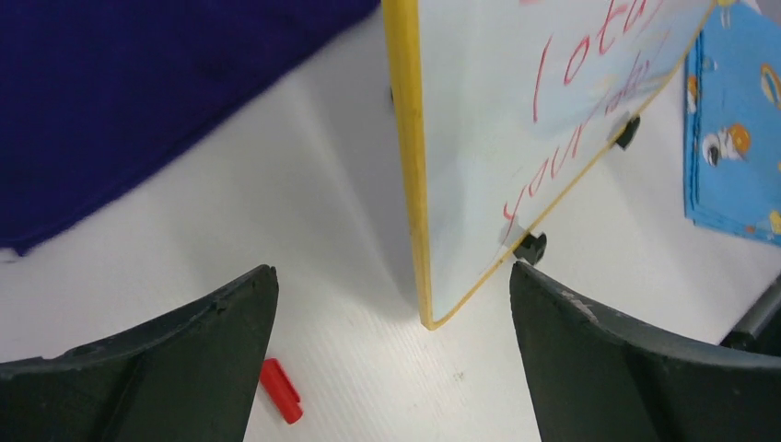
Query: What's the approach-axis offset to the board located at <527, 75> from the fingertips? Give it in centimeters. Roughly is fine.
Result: approximately 4 centimeters
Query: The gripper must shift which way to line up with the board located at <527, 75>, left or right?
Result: right
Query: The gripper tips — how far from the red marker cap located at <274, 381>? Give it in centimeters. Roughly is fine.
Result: approximately 13 centimeters
